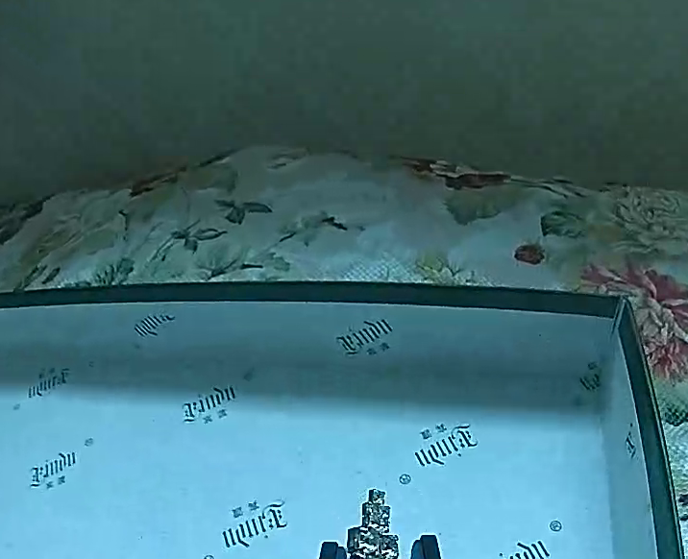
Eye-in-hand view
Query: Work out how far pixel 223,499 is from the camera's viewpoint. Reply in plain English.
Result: Pixel 223,499 has a depth from the camera of 0.158 meters.
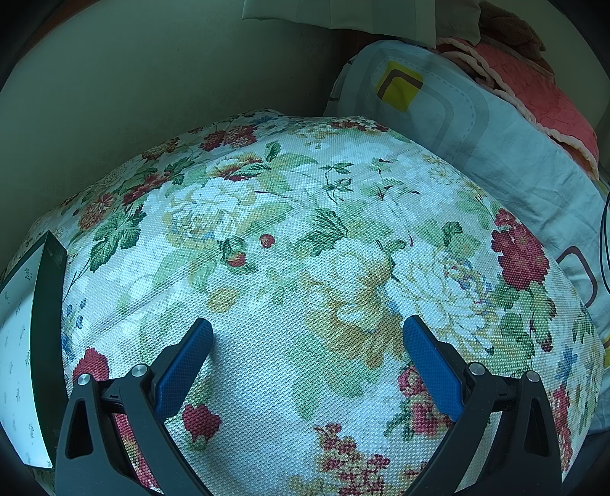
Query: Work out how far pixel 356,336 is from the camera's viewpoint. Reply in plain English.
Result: Pixel 356,336 has a depth from the camera of 0.110 meters.
